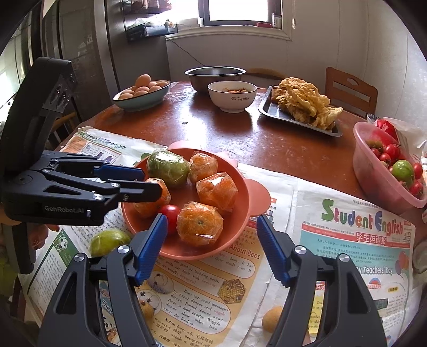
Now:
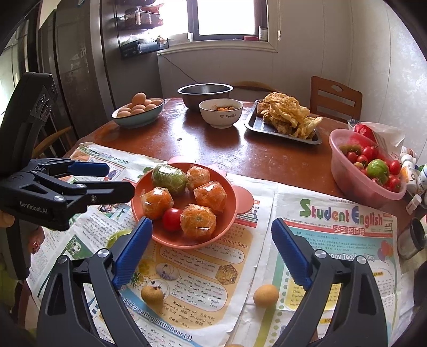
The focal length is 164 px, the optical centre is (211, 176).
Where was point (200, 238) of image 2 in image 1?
[201, 247]
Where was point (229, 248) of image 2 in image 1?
[237, 257]
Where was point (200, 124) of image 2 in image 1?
[209, 107]
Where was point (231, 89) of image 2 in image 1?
[243, 72]
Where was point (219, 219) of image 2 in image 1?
[227, 221]
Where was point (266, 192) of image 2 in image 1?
[284, 188]
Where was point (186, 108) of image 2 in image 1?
[194, 91]
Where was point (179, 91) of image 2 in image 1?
[187, 73]
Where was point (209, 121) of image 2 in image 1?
[219, 103]
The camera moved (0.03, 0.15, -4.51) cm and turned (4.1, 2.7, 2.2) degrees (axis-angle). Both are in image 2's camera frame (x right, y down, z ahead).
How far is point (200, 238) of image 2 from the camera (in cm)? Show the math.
In image 1: (201, 247)
Lens distortion: too large to triangulate
Depth by eye ≈ 16.6 cm
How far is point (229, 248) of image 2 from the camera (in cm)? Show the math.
In image 1: (237, 257)
Lens distortion: too large to triangulate
Depth by eye ≈ 18.4 cm
